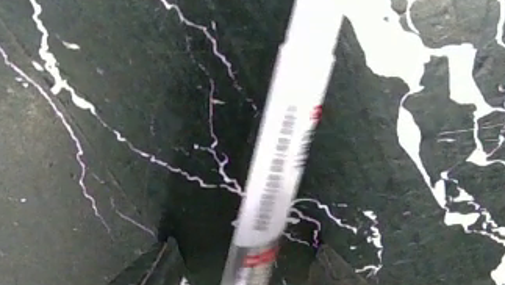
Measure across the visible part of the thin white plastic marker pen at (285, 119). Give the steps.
True span ≈ 1.1 cm
Edge pixels: (263, 114), (313, 127)
Span in pixels = √((313 − 263)² + (127 − 114)²) = 52 px
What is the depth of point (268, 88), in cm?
12.5
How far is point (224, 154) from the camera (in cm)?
13.4
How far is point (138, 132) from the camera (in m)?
0.130
